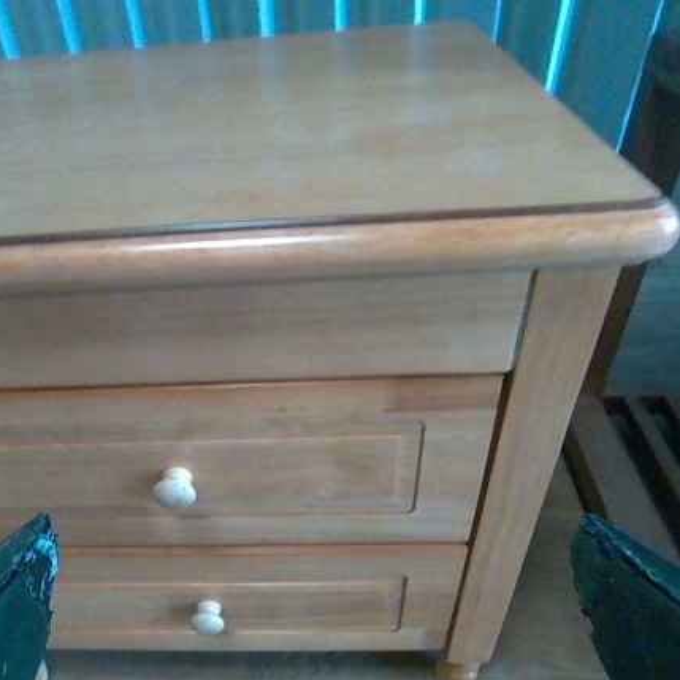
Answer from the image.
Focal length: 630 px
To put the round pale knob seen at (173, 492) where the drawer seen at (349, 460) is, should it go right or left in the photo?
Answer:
right
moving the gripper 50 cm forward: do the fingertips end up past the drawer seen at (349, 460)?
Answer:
yep
